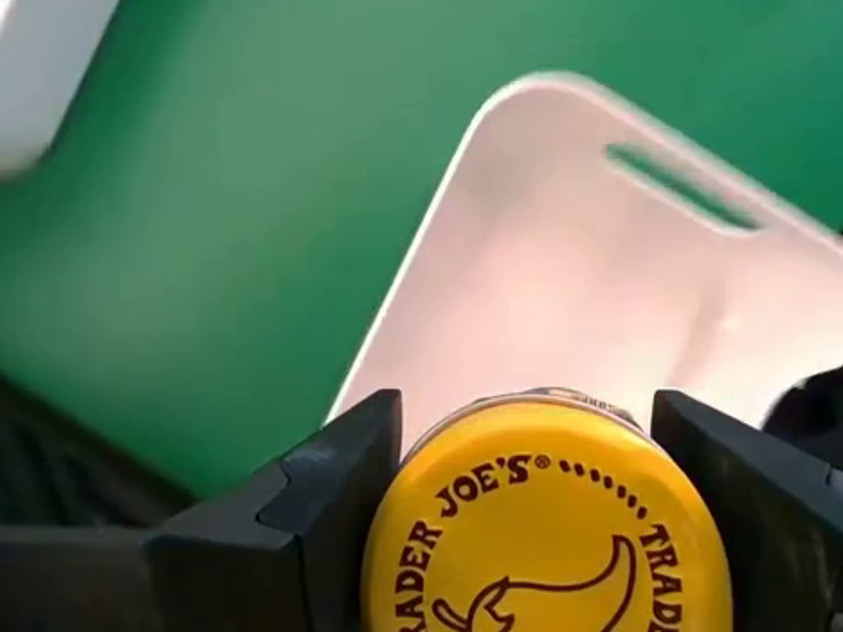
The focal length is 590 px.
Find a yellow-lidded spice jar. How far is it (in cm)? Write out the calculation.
Location: (541, 523)
Edges: (379, 509), (707, 509)
Span in pixels = 707 - 379 = 328 px
Physical span ≈ 4.1 cm
Depth = focal length × physical span / span in pixels = 590 × 4.1 / 328 = 7.4 cm
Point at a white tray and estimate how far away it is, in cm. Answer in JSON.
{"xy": [598, 270], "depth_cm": 23.9}
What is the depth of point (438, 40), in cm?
21.6
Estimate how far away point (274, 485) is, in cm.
6.7
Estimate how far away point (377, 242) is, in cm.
22.3
